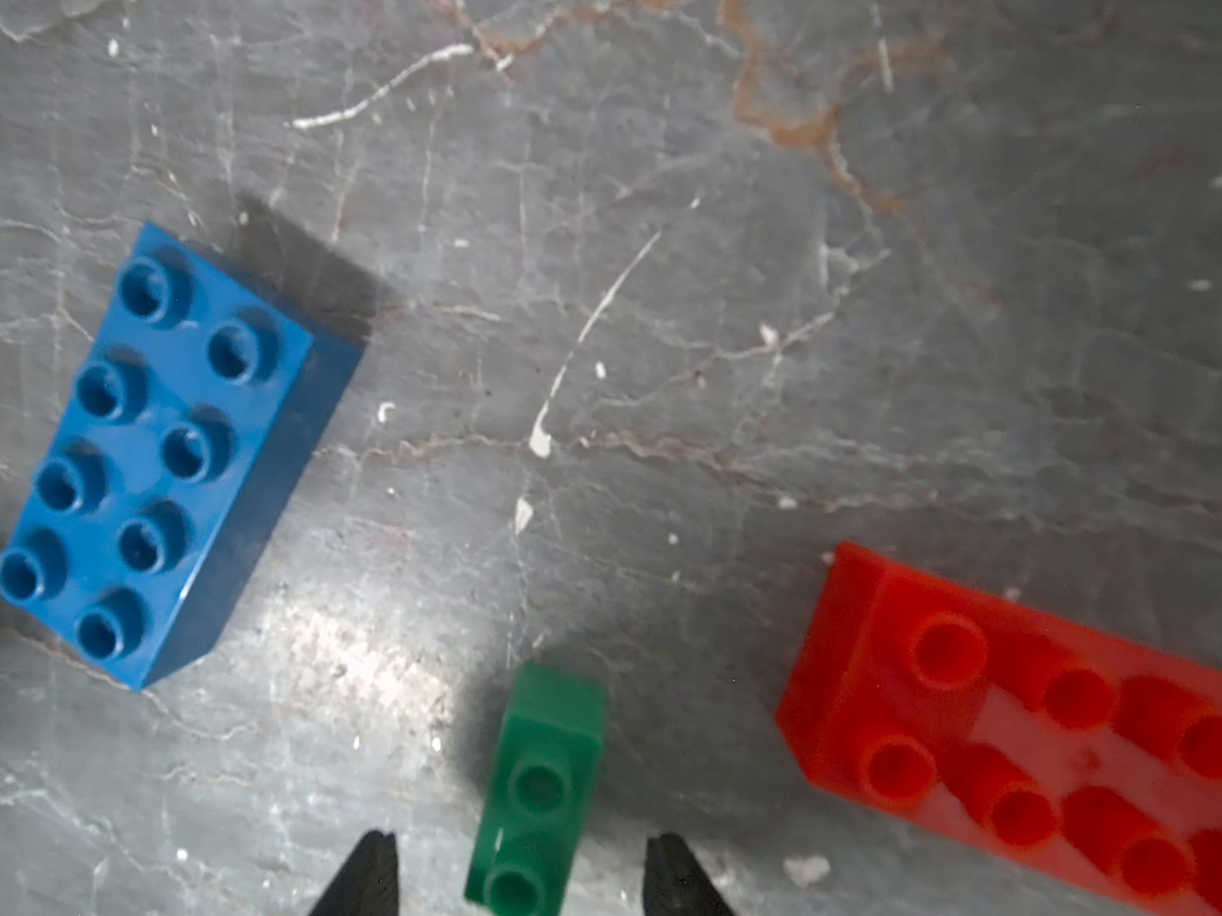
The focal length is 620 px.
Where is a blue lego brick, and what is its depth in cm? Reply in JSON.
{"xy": [208, 385], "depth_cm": 9.3}
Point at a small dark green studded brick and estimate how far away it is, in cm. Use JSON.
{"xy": [552, 733], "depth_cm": 9.1}
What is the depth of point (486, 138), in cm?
9.8
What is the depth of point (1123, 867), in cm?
7.8
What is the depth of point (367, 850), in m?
0.087
